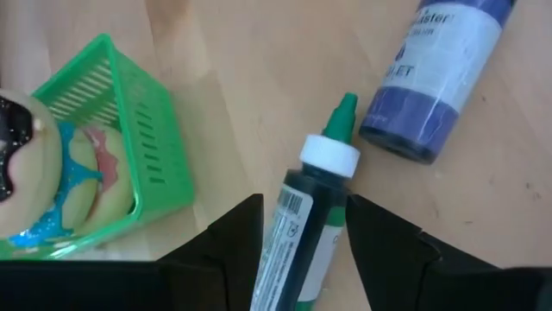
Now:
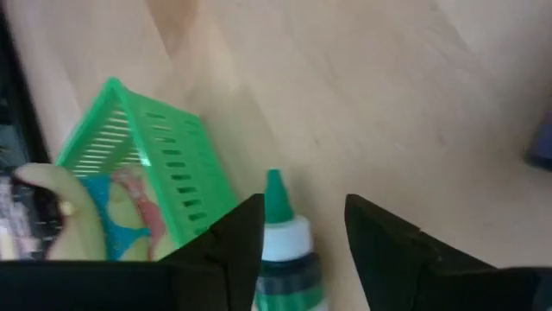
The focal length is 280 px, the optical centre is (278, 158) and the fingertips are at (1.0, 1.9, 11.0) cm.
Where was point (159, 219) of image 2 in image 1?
[115, 170]
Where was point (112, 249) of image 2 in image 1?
[64, 178]
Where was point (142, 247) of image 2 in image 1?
[92, 188]
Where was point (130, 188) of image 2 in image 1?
[92, 138]
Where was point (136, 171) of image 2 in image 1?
[100, 127]
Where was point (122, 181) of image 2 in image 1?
[85, 131]
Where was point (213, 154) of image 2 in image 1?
[176, 125]
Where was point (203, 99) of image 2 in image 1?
[175, 78]
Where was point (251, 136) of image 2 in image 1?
[210, 114]
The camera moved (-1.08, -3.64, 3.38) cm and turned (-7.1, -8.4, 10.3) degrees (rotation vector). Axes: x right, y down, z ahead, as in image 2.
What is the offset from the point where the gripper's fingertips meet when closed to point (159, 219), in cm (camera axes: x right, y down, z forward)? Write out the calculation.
Match in image 1: (115, 170)
Lens distortion: small
Corrected for the turn = (115, 170) rotated by (7.1, 8.4, -10.3) degrees = (168, 159)
Parallax in y = 159 - 219 = -60 px
Pixels from centre = 159 - 158 = 1 px
Depth = (focal length * move down - pixels from centre * move ahead) / parallax = (280 * (-3.64) - 1 * 3.38) / (-60) = (-1019.2 - 3.38) / (-60) = -1022.58 / (-60) = 17.0 cm
Right of the camera = (x - centre x) * depth / focal length = (159 - 278) * 17.0 / 280 = -7.2 cm
Down from the camera = (y - centre y) * depth / focal length = (219 - 158) * 17.0 / 280 = 3.7 cm
Offset = (right, down, depth) - fingertips = (-7.2, 3.7, 17.0) - (1.0, 1.9, 11.0) = (-8.2, 1.8, 6.0) cm
Between the fingers? no
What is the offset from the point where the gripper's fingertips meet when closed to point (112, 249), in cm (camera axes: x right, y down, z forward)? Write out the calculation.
Match in image 1: (64, 178)
Lens distortion: small
Corrected for the turn = (64, 178) rotated by (7.1, 8.4, -10.3) degrees = (127, 174)
Parallax in y = 174 - 249 = -75 px
Pixels from centre = 174 - 158 = 16 px
Depth = (focal length * move down - pixels from centre * move ahead) / parallax = (280 * (-3.64) - 16 * 3.38) / (-75) = (-1019.2 - 54.08) / (-75) = -1073.28 / (-75) = 14.3 cm
Right of the camera = (x - centre x) * depth / focal length = (112 - 278) * 14.3 / 280 = -8.5 cm
Down from the camera = (y - centre y) * depth / focal length = (249 - 158) * 14.3 / 280 = 4.6 cm
Offset = (right, down, depth) - fingertips = (-8.5, 4.6, 14.3) - (1.0, 1.9, 11.0) = (-9.5, 2.7, 3.3) cm
Between the fingers? no
